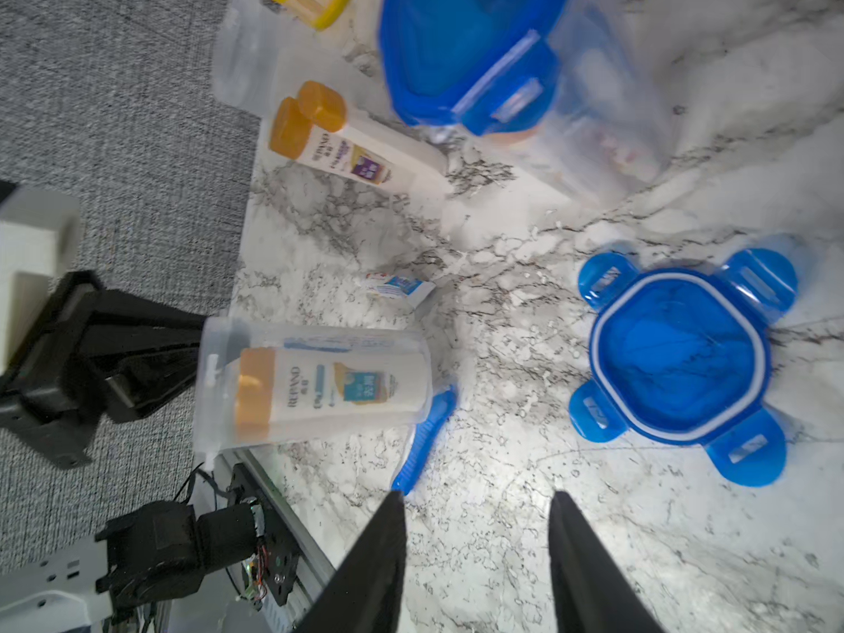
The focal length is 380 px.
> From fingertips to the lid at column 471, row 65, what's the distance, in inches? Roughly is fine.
The lid at column 471, row 65 is 5 in away.
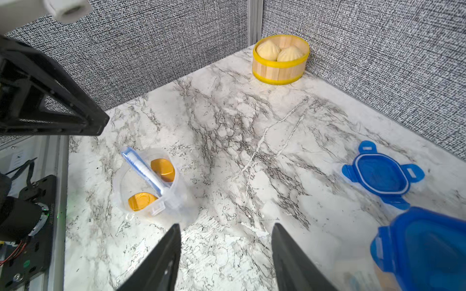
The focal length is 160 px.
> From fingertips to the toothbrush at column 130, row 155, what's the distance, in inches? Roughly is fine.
The toothbrush at column 130, row 155 is 6 in away.
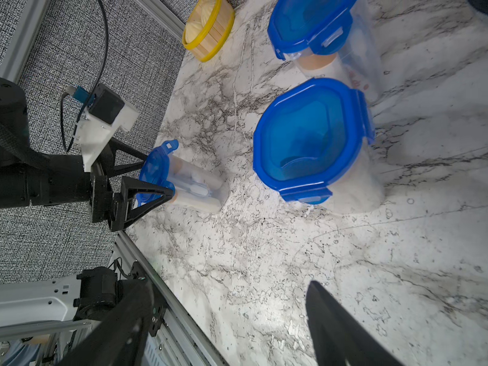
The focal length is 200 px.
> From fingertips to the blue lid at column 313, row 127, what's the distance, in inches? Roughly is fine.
The blue lid at column 313, row 127 is 5 in away.
